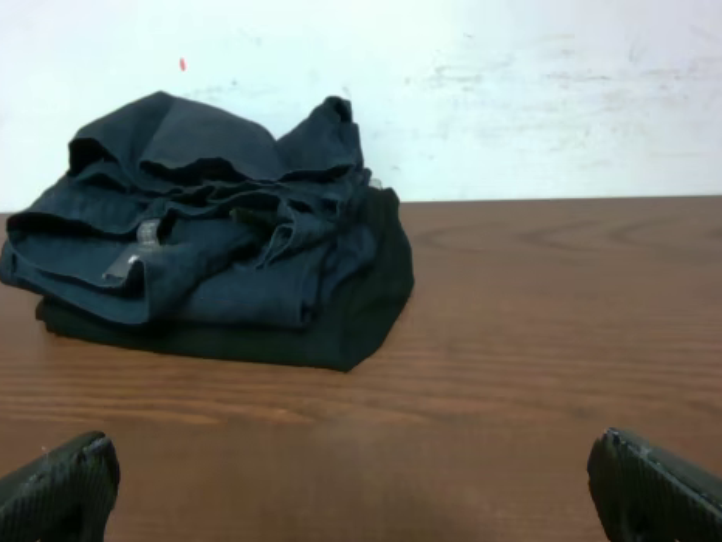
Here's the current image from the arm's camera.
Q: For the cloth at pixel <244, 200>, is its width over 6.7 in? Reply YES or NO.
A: YES
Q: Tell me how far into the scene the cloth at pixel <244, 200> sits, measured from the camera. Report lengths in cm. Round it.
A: Somewhere near 38 cm.
